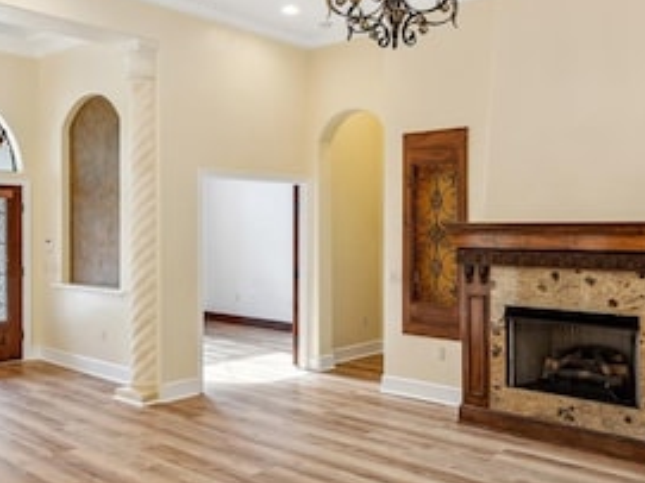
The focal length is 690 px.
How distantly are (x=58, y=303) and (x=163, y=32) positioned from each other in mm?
3535

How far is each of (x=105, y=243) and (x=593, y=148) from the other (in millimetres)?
5079

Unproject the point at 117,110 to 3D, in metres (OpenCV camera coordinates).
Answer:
(-2.20, -1.41, 7.20)

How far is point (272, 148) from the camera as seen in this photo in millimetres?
7326

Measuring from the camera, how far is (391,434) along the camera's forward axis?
541cm

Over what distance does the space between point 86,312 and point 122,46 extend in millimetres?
2972

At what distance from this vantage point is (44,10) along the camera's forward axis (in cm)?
522

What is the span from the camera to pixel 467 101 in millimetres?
6247

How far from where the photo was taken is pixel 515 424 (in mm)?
5388

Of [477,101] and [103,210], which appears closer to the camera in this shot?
[477,101]

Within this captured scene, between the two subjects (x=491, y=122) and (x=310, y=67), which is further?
(x=310, y=67)

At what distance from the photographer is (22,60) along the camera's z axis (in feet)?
25.9

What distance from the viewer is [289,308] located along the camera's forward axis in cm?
1091

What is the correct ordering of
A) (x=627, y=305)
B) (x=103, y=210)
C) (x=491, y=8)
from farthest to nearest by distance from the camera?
1. (x=103, y=210)
2. (x=491, y=8)
3. (x=627, y=305)

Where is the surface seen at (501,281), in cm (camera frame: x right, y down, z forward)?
(140, 31, 551)

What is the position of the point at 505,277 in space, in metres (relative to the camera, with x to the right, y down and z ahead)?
(1.43, 0.27, 5.48)

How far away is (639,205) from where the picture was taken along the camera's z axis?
16.4ft

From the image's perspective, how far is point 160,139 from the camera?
6198mm

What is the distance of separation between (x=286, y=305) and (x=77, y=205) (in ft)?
13.4

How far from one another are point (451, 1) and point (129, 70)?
362 centimetres

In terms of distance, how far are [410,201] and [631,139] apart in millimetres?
2165

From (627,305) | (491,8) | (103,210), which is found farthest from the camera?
(103,210)
